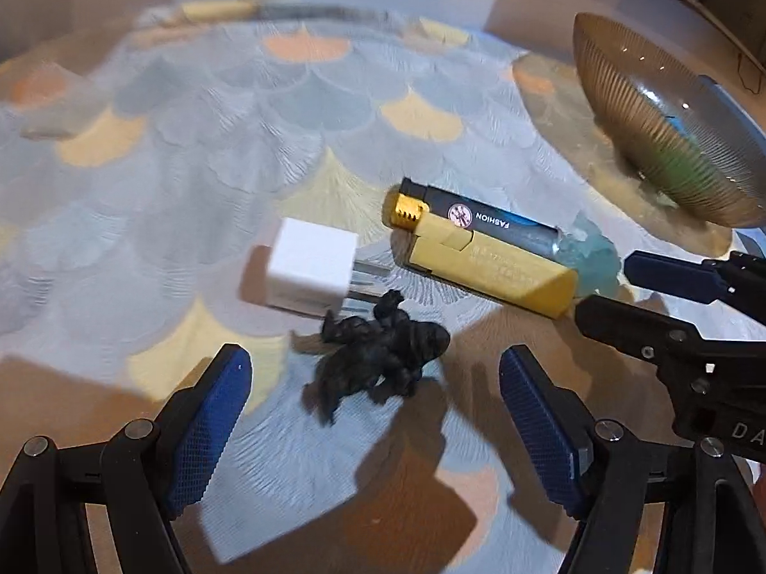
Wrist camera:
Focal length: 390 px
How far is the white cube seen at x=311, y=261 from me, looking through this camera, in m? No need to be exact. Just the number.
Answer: 0.13
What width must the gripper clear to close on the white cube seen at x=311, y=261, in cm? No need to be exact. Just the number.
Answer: 3
